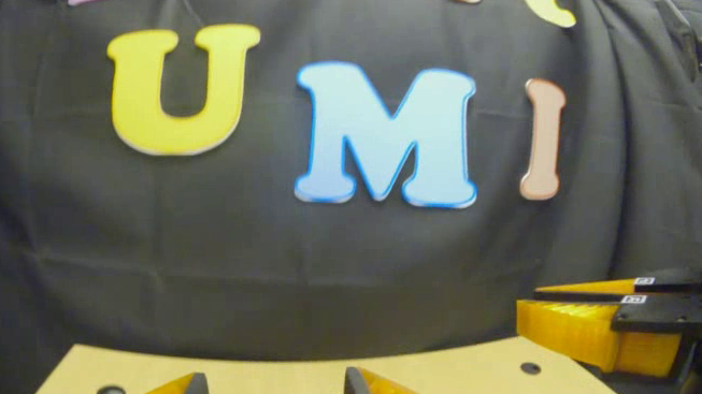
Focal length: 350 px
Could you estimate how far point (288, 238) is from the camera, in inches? Around 27.5 inches.
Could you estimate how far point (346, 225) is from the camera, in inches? Around 28.4 inches.
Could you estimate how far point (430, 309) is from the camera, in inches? Around 30.9 inches.
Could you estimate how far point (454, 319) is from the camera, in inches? Around 31.7 inches.
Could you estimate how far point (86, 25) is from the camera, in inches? Around 21.6 inches.
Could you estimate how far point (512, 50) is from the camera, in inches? Around 31.4 inches.
